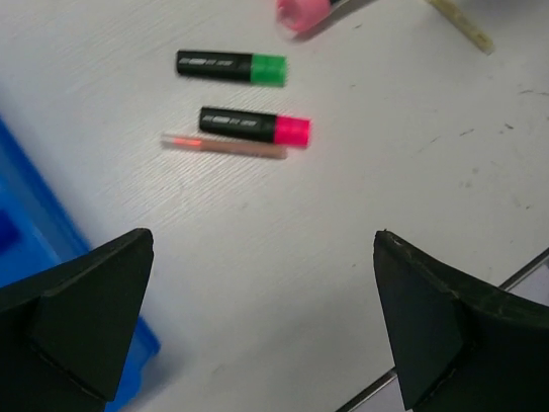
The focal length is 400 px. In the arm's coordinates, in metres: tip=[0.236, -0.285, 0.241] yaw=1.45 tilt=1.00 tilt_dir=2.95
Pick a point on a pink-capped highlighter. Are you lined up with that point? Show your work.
Pink-capped highlighter: at (255, 126)
Spot straight below the gripper: (244, 239)
Offset right in the picture ~ 0.008 m
Offset up in the picture ~ 0.105 m
Picture right, in the arm's axes = (cos(yaw), sin(yaw)) = (cos(1.45), sin(1.45)) = (0.121, 0.993)
Picture up, in the arm's axes = (-sin(yaw), cos(yaw)) = (-0.993, 0.121)
Move = offset right * picture right + offset up * picture up = 0.008 * (0.121, 0.993) + 0.105 * (-0.993, 0.121) = (-0.103, 0.021) m
Goal = tip + move = (0.236, -0.285) + (-0.103, 0.021) = (0.133, -0.264) m
Length of the move = sqrt((-0.103)**2 + 0.021**2) = 0.105 m
Lined up (within 0.02 m)? 0.105 >= 0.02, so no
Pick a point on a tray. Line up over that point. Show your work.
Tray: at (0, 241)
Spot straight below the gripper: (244, 239)
Offset right in the picture ~ -0.217 m
Offset up in the picture ~ -0.003 m
Picture right, in the arm's axes = (cos(yaw), sin(yaw)) = (cos(1.45), sin(1.45)) = (0.121, 0.993)
Picture up, in the arm's axes = (-sin(yaw), cos(yaw)) = (-0.993, 0.121)
Move = offset right * picture right + offset up * picture up = -0.217 * (0.121, 0.993) + (-0.003) * (-0.993, 0.121) = (-0.023, -0.216) m
Goal = tip + move = (0.236, -0.285) + (-0.023, -0.216) = (0.213, -0.501) m
Length of the move = sqrt((-0.023)**2 + (-0.216)**2) = 0.217 m
Lined up already (within 0.02 m)? 0.217 >= 0.02, so no
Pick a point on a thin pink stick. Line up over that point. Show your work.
Thin pink stick: at (222, 145)
Spot straight below the gripper: (244, 239)
Offset right in the picture ~ -0.022 m
Offset up in the picture ~ 0.088 m
Picture right, in the arm's axes = (cos(yaw), sin(yaw)) = (cos(1.45), sin(1.45)) = (0.121, 0.993)
Picture up, in the arm's axes = (-sin(yaw), cos(yaw)) = (-0.993, 0.121)
Move = offset right * picture right + offset up * picture up = -0.022 * (0.121, 0.993) + 0.088 * (-0.993, 0.121) = (-0.090, -0.011) m
Goal = tip + move = (0.236, -0.285) + (-0.090, -0.011) = (0.146, -0.296) m
Length of the move = sqrt((-0.090)**2 + (-0.011)**2) = 0.091 m
Lined up already (within 0.02 m)? 0.091 >= 0.02, so no
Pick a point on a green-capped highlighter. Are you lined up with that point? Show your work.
Green-capped highlighter: at (231, 67)
Spot straight below the gripper: (244, 239)
Offset right in the picture ~ -0.015 m
Offset up in the picture ~ 0.160 m
Picture right, in the arm's axes = (cos(yaw), sin(yaw)) = (cos(1.45), sin(1.45)) = (0.121, 0.993)
Picture up, in the arm's axes = (-sin(yaw), cos(yaw)) = (-0.993, 0.121)
Move = offset right * picture right + offset up * picture up = -0.015 * (0.121, 0.993) + 0.160 * (-0.993, 0.121) = (-0.161, 0.004) m
Goal = tip + move = (0.236, -0.285) + (-0.161, 0.004) = (0.075, -0.281) m
Length of the move = sqrt((-0.161)**2 + 0.004**2) = 0.161 m
Lined up (within 0.02 m)? 0.161 >= 0.02, so no
